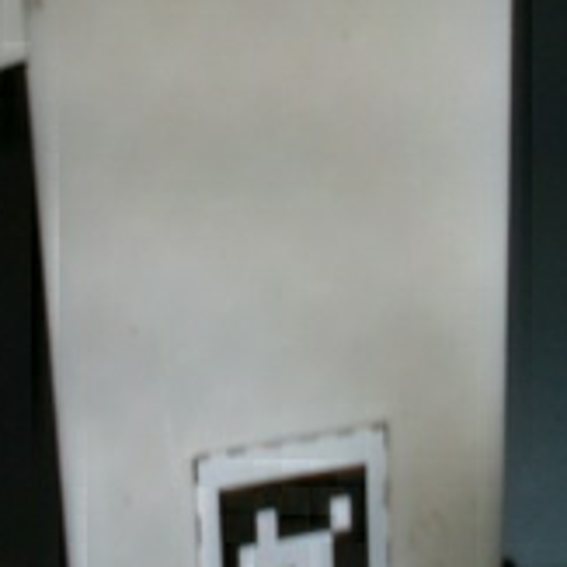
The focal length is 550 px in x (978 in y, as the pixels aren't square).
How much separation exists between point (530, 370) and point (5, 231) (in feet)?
0.768

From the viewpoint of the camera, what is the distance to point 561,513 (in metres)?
0.268

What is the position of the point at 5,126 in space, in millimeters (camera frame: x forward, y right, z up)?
(215, -110, 35)

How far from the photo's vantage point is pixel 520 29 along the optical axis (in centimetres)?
23.6

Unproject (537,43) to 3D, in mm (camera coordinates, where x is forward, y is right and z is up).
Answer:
(238, 106, 56)

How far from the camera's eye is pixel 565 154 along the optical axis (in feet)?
0.806

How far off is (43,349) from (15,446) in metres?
0.029

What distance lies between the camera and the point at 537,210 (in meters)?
0.248

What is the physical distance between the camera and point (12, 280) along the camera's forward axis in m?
0.228

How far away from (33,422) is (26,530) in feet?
0.098

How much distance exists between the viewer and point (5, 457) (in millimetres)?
237

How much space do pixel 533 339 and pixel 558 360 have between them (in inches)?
0.53

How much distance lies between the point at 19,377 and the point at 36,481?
28 mm

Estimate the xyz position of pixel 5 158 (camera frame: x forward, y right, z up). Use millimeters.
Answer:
(219, -112, 28)

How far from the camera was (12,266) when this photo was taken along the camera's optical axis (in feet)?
0.746

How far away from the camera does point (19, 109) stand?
214mm

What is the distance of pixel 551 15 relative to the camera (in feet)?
0.776
